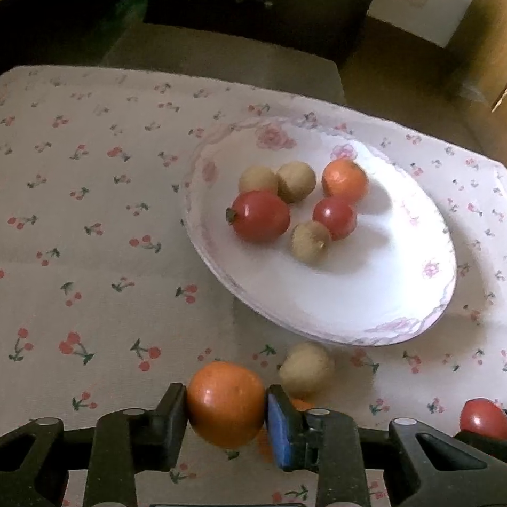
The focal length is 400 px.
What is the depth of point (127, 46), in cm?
38.4
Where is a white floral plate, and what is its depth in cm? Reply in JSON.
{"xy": [382, 285], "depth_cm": 24.7}
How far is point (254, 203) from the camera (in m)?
0.225
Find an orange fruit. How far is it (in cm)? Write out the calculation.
Position in the image: (225, 398)
Edge pixels: (226, 362), (226, 449)
Apparent span = 449 − 362 = 87 px
Real span ≈ 3.3 cm
Distance = focal length × real span / apparent span = 400 × 3.3 / 87 = 15.2 cm
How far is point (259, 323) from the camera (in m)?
0.224
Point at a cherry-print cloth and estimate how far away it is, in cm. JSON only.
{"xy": [30, 275], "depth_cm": 20.8}
